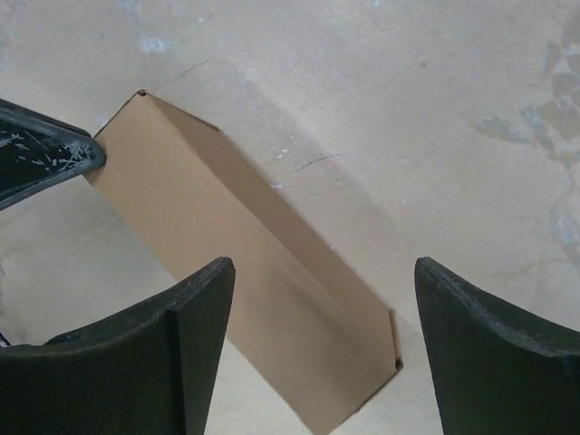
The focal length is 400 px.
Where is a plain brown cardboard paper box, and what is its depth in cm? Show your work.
Location: (313, 331)
Edge pixels: (119, 111), (372, 395)
Span in pixels = √((372 - 119)² + (395 - 111)²) = 380 px
Physical span ≈ 17.7 cm
Distance = focal length × physical span / span in pixels = 400 × 17.7 / 380 = 18.6 cm
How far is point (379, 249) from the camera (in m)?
0.267
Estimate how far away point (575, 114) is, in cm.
24.7
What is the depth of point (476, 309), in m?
0.093
